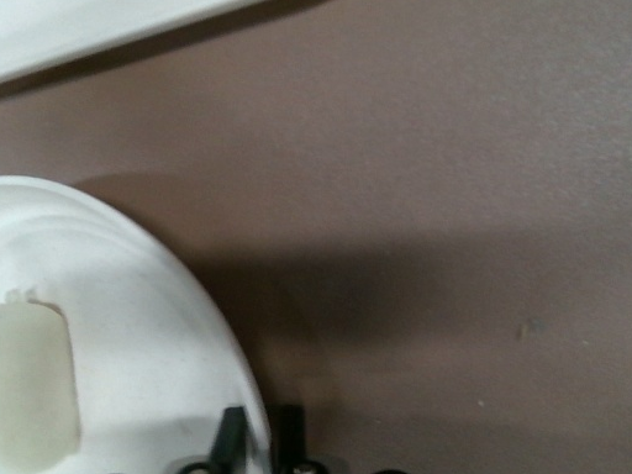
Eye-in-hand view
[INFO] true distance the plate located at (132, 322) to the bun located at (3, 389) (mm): 48
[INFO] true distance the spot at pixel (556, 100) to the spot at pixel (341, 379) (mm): 99
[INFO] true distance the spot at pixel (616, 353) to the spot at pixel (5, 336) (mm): 192
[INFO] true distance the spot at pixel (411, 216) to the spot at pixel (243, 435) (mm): 84
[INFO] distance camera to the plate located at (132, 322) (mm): 173
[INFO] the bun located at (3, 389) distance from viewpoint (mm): 156
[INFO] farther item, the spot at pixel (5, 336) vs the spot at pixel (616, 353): spot at pixel (5, 336)
